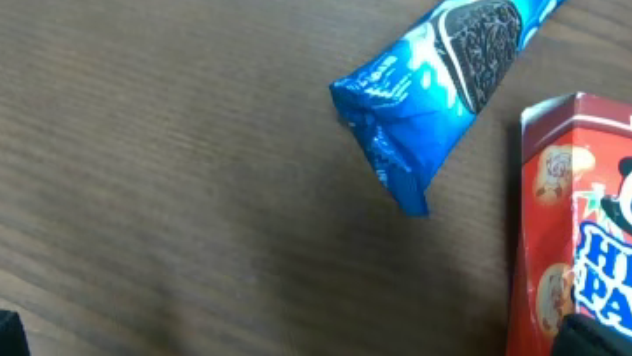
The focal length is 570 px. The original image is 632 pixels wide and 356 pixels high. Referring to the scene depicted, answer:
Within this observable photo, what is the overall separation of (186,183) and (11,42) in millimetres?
98

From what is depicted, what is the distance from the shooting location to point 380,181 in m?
0.216

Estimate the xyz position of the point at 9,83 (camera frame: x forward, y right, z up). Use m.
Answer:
(0.214, -0.120, 0.037)

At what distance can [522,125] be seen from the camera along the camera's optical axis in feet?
0.710

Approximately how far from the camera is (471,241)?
210 mm

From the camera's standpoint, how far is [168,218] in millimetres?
197

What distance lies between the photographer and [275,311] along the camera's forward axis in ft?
0.615

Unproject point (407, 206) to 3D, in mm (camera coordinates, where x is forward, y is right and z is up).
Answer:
(205, 32, -10)

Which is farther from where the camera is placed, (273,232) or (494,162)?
(494,162)

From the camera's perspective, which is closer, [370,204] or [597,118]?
[597,118]

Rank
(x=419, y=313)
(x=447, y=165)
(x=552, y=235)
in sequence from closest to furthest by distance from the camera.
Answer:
(x=552, y=235)
(x=419, y=313)
(x=447, y=165)

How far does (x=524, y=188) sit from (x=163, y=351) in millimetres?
130

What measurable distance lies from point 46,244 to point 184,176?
52 millimetres

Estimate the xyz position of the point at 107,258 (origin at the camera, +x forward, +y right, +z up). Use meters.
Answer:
(0.187, -0.069, -0.027)

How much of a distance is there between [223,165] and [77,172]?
5.2 centimetres

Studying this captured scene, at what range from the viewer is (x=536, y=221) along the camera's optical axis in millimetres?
184

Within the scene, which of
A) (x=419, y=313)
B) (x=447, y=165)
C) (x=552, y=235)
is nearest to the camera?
(x=552, y=235)

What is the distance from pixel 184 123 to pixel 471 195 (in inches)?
4.44

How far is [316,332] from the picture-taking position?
0.611 feet

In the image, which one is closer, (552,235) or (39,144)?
(552,235)

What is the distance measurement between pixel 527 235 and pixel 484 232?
27 millimetres

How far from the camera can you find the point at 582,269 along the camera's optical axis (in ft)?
0.523

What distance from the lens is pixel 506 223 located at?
0.709ft
